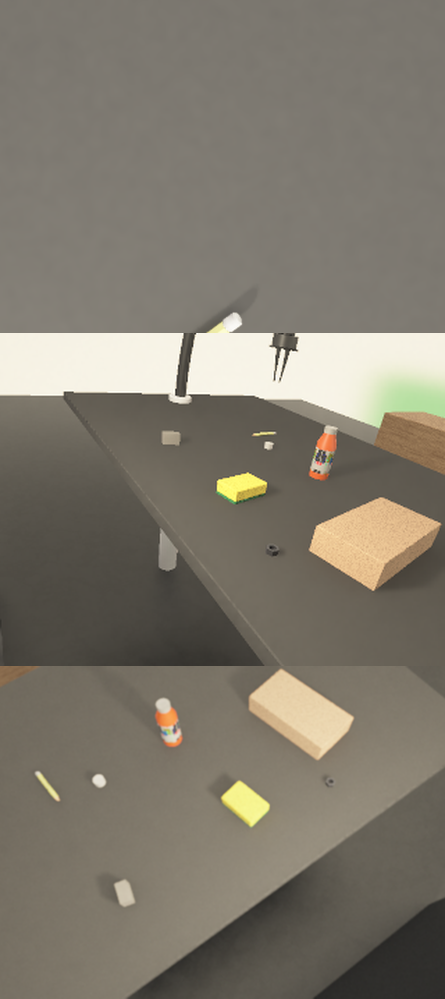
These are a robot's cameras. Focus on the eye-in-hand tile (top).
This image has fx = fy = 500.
> Depth estimate for the point at (260, 219), please. Use a full sentence.
Relative to the camera, the point at (260, 219) sits at a depth of 31.4 cm.
> Camera-to-point at (362, 230) range? Use a full sentence.
Judging by eye, the point at (362, 230) is 31.9 cm from the camera.
> For my depth test, please say which of the point at (33, 63) and the point at (14, 275) is the farther object. Use a full sentence.
Comparing the point at (14, 275) and the point at (33, 63), the more distant object is the point at (14, 275).
> Please report the distance between the lens and the point at (318, 134). Use a full sentence.
Seen from the camera, the point at (318, 134) lies at a depth of 29.7 cm.
> Work out how far the point at (33, 63) is from the point at (318, 134). Use a full sentence.
The estimated distance from the point at (318, 134) to the point at (33, 63) is 16.5 cm.
